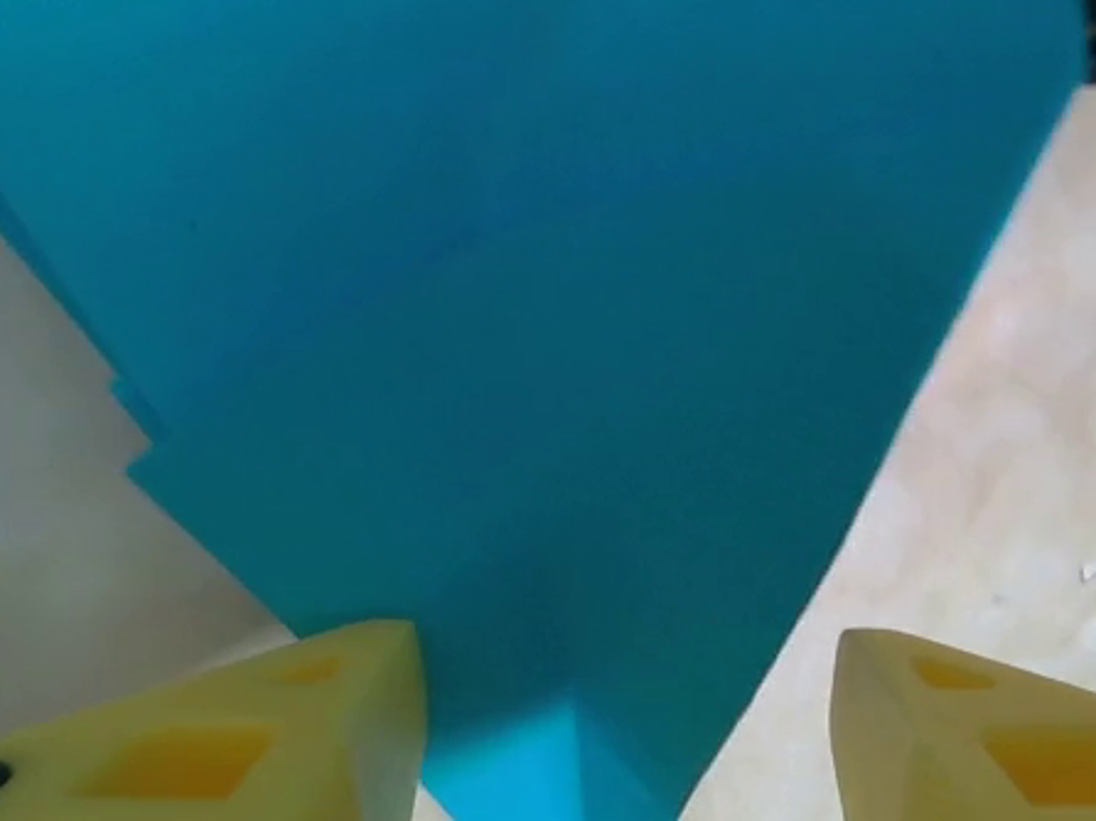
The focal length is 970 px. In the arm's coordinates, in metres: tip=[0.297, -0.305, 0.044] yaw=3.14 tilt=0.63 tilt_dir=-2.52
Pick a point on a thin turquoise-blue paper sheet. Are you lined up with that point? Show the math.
Thin turquoise-blue paper sheet: at (406, 70)
Going straight down, the gripper lands at: (631, 671)
Offset right in the image ≈ -0.014 m
Offset up in the image ≈ 0.058 m
Image right, in the arm's axes = (cos(yaw), sin(yaw)) = (cos(3.14), sin(3.14)) = (-1.000, 0.002)
Image up, in the arm's axes = (-sin(yaw), cos(yaw)) = (-0.002, -1.000)
Move = offset right × image right + offset up × image up = -0.014 × (-1.000, 0.002) + 0.058 × (-0.002, -1.000) = (0.014, -0.058) m
New position = tip + move = (0.297, -0.305) + (0.014, -0.058) = (0.311, -0.363) m
Length of the move = √(0.014² + (-0.058)²) = 0.060 m
Lined up (within 0.02 m)? 0.060 ≥ 0.02, so no
